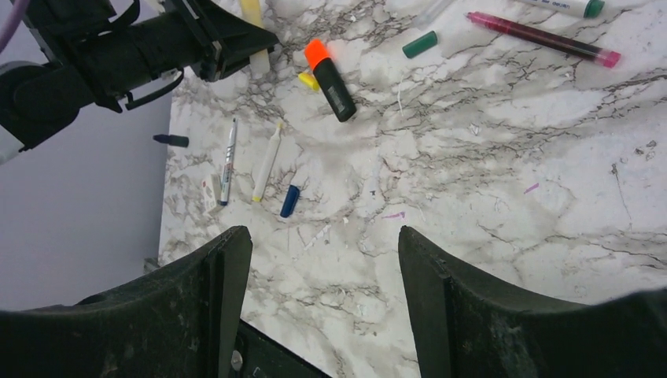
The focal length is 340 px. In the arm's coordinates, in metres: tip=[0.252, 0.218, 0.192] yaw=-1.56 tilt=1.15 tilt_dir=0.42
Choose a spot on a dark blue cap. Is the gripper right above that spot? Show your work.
Dark blue cap: at (292, 192)
Where the gripper would land: (474, 231)
Offset right in the image ~ -0.212 m
Offset up in the image ~ 0.048 m
Image right, in the arm's axes = (cos(yaw), sin(yaw)) = (cos(-1.56), sin(-1.56)) = (0.011, -1.000)
Image up, in the arm's axes = (-sin(yaw), cos(yaw)) = (1.000, 0.011)
Move = offset right * image right + offset up * image up = -0.212 * (0.011, -1.000) + 0.048 * (1.000, 0.011) = (0.046, 0.213) m
Goal = tip + move = (0.252, 0.218) + (0.046, 0.213) = (0.298, 0.431) m
Length of the move = sqrt(0.046**2 + 0.213**2) = 0.218 m
Lined up (within 0.02 m)? 0.218 >= 0.02, so no
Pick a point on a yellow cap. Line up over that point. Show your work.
Yellow cap: at (307, 78)
Where the gripper would land: (474, 231)
Offset right in the image ~ -0.180 m
Offset up in the image ~ 0.182 m
Image right, in the arm's axes = (cos(yaw), sin(yaw)) = (cos(-1.56), sin(-1.56)) = (0.011, -1.000)
Image up, in the arm's axes = (-sin(yaw), cos(yaw)) = (1.000, 0.011)
Move = offset right * image right + offset up * image up = -0.180 * (0.011, -1.000) + 0.182 * (1.000, 0.011) = (0.180, 0.182) m
Goal = tip + move = (0.252, 0.218) + (0.180, 0.182) = (0.432, 0.400) m
Length of the move = sqrt(0.180**2 + 0.182**2) = 0.256 m
Lined up already (within 0.02 m)? 0.256 >= 0.02, so no
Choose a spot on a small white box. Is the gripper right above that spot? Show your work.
Small white box: at (211, 190)
Where the gripper would land: (474, 231)
Offset right in the image ~ -0.391 m
Offset up in the image ~ 0.063 m
Image right, in the arm's axes = (cos(yaw), sin(yaw)) = (cos(-1.56), sin(-1.56)) = (0.011, -1.000)
Image up, in the arm's axes = (-sin(yaw), cos(yaw)) = (1.000, 0.011)
Move = offset right * image right + offset up * image up = -0.391 * (0.011, -1.000) + 0.063 * (1.000, 0.011) = (0.059, 0.392) m
Goal = tip + move = (0.252, 0.218) + (0.059, 0.392) = (0.311, 0.610) m
Length of the move = sqrt(0.059**2 + 0.392**2) = 0.396 m
Lined up (within 0.02 m)? 0.396 >= 0.02, so no
